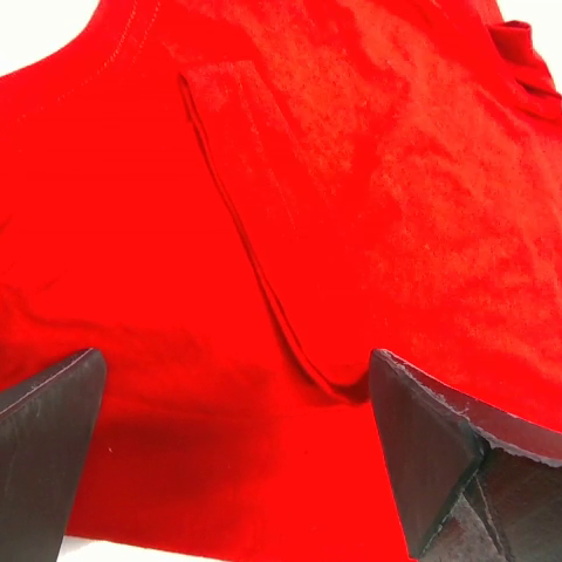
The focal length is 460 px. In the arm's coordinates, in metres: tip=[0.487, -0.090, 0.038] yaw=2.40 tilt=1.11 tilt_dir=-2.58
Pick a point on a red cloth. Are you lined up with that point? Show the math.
Red cloth: at (237, 196)
Where the gripper would land if lowered straight down: (214, 361)
Offset right in the picture ≈ 0.009 m
Offset up in the picture ≈ 0.065 m
Picture right, in the arm's axes = (cos(yaw), sin(yaw)) = (cos(2.40), sin(2.40)) = (-0.737, 0.675)
Picture up, in the arm's axes = (-sin(yaw), cos(yaw)) = (-0.675, -0.737)
Move = offset right × picture right + offset up × picture up = 0.009 × (-0.737, 0.675) + 0.065 × (-0.675, -0.737) = (-0.051, -0.042) m
Goal = tip + move = (0.487, -0.090) + (-0.051, -0.042) = (0.436, -0.132) m
Length of the move = √((-0.051)² + (-0.042)²) = 0.066 m
Lined up (within 0.02 m)? 0.066 ≥ 0.02, so no
